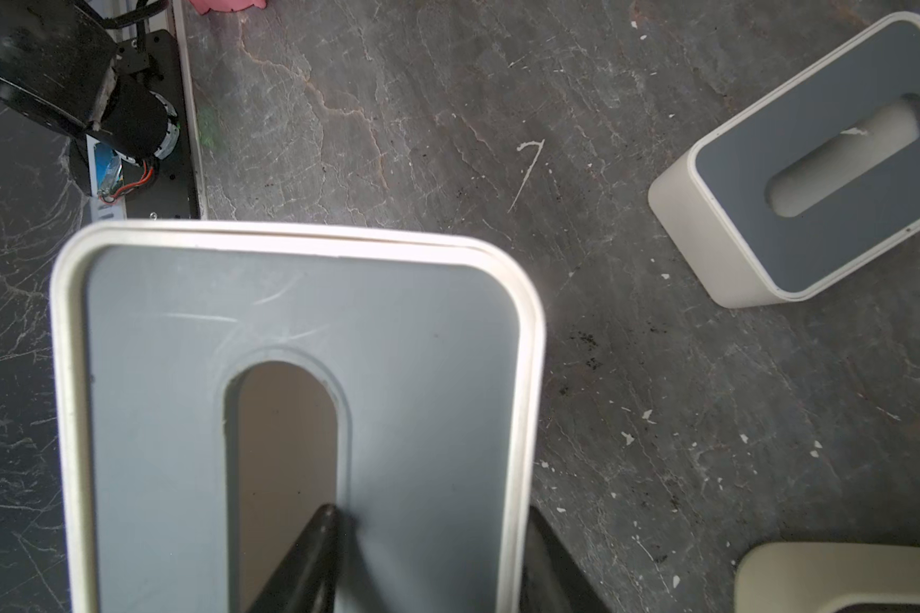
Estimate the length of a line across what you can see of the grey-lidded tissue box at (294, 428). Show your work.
Physical size ≈ 11.9 cm
Edge pixels: (59, 428), (536, 428)
Size in the image = 536 - 59 = 477 px
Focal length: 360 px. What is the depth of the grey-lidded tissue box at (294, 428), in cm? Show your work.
Depth = focal length × physical size / size in the image = 360 × 11.9 / 477 = 9.0 cm
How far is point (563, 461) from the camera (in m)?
0.306
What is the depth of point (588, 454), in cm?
30.4
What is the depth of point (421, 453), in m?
0.083
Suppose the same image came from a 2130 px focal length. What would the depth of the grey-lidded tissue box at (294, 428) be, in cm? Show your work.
Depth = focal length × physical size / size in the image = 2130 × 11.9 / 477 = 53.1 cm
